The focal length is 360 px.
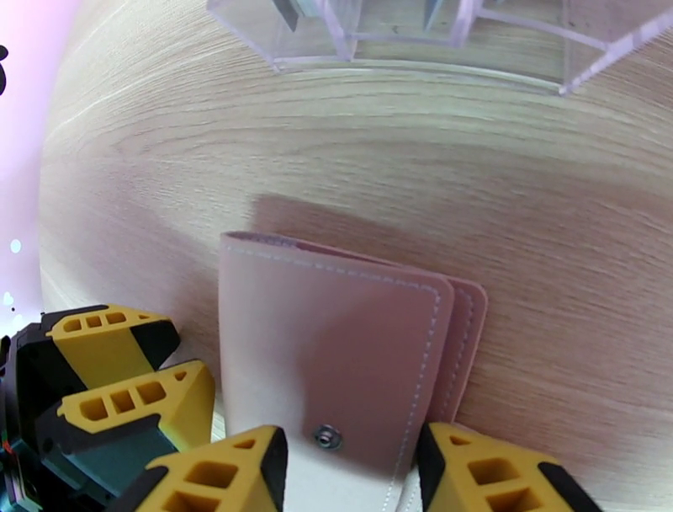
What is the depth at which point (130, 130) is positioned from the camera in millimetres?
162

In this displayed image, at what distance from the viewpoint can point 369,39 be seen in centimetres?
8.6

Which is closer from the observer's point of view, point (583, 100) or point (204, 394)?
point (583, 100)

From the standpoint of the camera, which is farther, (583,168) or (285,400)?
(285,400)

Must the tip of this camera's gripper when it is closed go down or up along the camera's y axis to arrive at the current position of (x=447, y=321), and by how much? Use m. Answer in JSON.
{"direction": "up", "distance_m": 0.036}

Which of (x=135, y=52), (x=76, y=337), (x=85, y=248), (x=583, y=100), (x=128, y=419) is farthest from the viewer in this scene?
(x=85, y=248)

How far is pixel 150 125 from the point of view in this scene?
150mm

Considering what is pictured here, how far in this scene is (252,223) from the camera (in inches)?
4.67

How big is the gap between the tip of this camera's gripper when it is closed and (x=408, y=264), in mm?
51

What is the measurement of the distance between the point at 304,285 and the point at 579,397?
0.262 feet

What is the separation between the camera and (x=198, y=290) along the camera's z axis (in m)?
0.14

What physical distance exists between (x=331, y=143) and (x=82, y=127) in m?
0.26

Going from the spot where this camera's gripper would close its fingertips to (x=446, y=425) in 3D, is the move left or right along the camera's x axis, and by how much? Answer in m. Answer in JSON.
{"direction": "right", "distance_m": 0.023}

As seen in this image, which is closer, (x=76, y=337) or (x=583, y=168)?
(x=583, y=168)

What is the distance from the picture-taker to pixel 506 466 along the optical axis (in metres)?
0.06

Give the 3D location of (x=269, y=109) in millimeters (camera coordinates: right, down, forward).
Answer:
(-27, -52, 110)

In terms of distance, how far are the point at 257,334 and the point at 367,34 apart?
93mm

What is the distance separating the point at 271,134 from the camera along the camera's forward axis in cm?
11.0

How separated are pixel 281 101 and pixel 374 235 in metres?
0.06

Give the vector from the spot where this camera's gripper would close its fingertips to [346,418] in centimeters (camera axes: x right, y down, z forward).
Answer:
(-0.3, -0.6, 0.2)

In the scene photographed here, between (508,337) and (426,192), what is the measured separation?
1.68 inches

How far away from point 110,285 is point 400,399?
20.4cm

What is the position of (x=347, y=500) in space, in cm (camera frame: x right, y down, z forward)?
(0.0, 7.9, 9.8)

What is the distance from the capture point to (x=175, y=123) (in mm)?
137

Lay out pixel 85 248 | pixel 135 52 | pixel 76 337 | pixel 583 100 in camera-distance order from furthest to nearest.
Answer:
pixel 85 248 > pixel 135 52 > pixel 76 337 > pixel 583 100

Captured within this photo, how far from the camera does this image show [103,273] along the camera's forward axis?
200 millimetres

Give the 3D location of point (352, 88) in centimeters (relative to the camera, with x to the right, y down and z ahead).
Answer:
(0.1, -5.1, 9.4)
